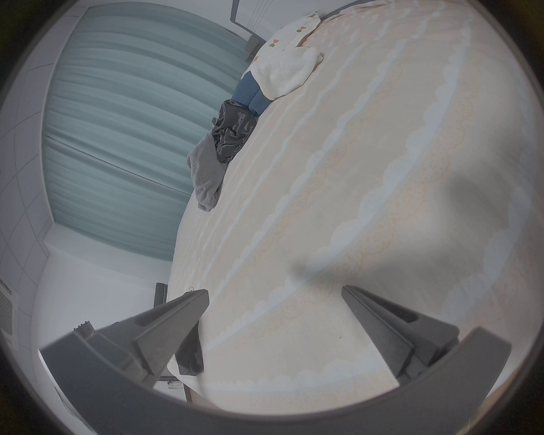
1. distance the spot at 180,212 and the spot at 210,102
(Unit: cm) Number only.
138.7
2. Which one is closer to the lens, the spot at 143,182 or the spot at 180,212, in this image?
spot at 143,182
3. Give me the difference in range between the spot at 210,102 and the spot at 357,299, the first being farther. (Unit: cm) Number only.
102.1
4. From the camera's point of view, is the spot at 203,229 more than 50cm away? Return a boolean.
False
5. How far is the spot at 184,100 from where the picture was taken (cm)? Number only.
99.4
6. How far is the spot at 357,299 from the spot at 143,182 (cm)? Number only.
206.5
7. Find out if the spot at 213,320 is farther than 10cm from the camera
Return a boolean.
True
